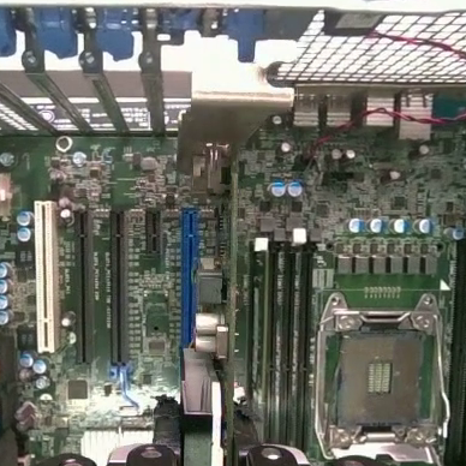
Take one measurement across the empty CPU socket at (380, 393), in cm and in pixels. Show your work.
Physical size ≈ 8.2 cm
Edge pixels: (377, 309), (382, 442)
Size in pixels = √((382 - 377)² + (442 - 309)²) = 133 px
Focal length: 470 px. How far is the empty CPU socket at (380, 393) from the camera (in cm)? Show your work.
Depth = focal length × physical size / size in pixels = 470 × 8.2 / 133 = 29.0 cm
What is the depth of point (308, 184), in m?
0.28
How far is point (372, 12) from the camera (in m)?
0.13
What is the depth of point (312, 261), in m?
0.28
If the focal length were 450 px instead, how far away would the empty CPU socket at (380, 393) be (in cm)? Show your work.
Depth = focal length × physical size / size in pixels = 450 × 8.2 / 133 = 27.7 cm
